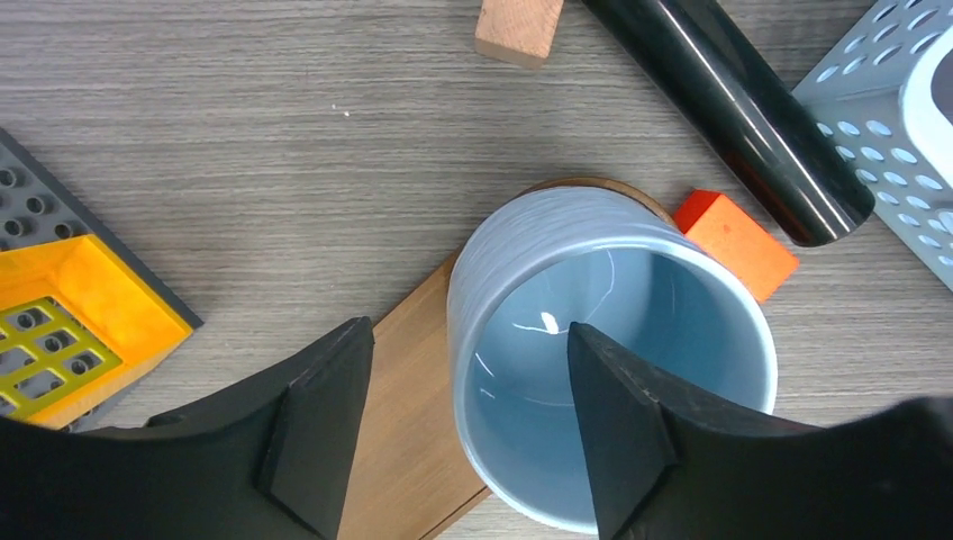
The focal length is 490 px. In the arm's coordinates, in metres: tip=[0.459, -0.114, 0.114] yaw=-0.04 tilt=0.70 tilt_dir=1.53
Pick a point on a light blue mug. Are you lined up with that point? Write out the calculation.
Light blue mug: at (561, 281)
Going straight down, the gripper lands at: (466, 331)
Gap right in the picture ~ 0.042 m
Gap up in the picture ~ 0.003 m
Picture right, in the arm's axes = (cos(yaw), sin(yaw)) = (cos(-0.04), sin(-0.04)) = (0.999, -0.040)
Picture up, in the arm's axes = (-sin(yaw), cos(yaw)) = (0.040, 0.999)
Move = gap right * picture right + gap up * picture up = 0.042 * (0.999, -0.040) + 0.003 * (0.040, 0.999) = (0.042, 0.001) m
Goal = tip + move = (0.459, -0.114) + (0.042, 0.001) = (0.501, -0.113) m
Distance to move = sqrt(0.042**2 + 0.001**2) = 0.042 m
Lined up (within 0.02 m)? 0.042 >= 0.02, so no
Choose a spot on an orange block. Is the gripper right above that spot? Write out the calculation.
Orange block: at (713, 219)
Going straight down, the gripper lands at: (466, 331)
Gap right in the picture ~ 0.107 m
Gap up in the picture ~ 0.030 m
Picture right, in the arm's axes = (cos(yaw), sin(yaw)) = (cos(-0.04), sin(-0.04)) = (0.999, -0.040)
Picture up, in the arm's axes = (-sin(yaw), cos(yaw)) = (0.040, 0.999)
Move = gap right * picture right + gap up * picture up = 0.107 * (0.999, -0.040) + 0.030 * (0.040, 0.999) = (0.108, 0.026) m
Goal = tip + move = (0.459, -0.114) + (0.108, 0.026) = (0.567, -0.088) m
Distance to move = sqrt(0.108**2 + 0.026**2) = 0.111 m
Lined up (within 0.02 m)? 0.111 >= 0.02, so no
